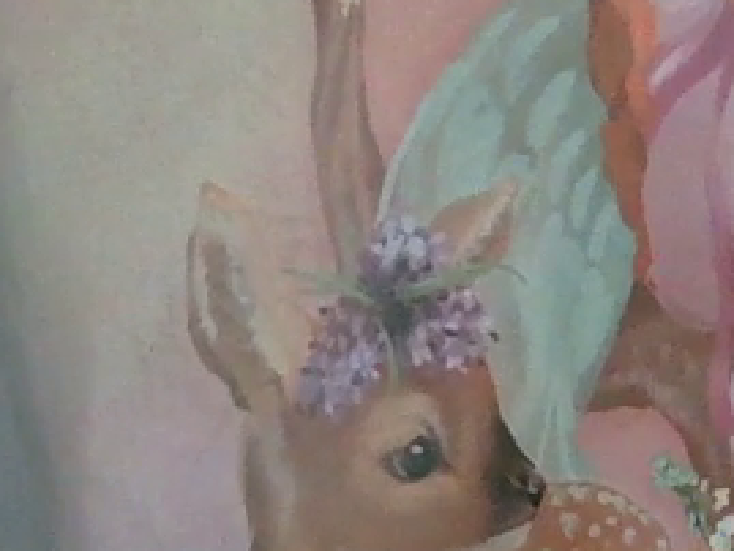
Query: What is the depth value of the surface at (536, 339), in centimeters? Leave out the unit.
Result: 9
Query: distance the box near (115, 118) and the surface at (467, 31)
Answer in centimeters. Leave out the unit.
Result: 3
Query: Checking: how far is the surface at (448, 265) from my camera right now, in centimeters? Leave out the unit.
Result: 9
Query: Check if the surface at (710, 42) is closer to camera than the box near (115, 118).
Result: No.
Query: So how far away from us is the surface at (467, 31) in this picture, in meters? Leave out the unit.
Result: 0.09
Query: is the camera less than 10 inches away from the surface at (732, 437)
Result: Yes.
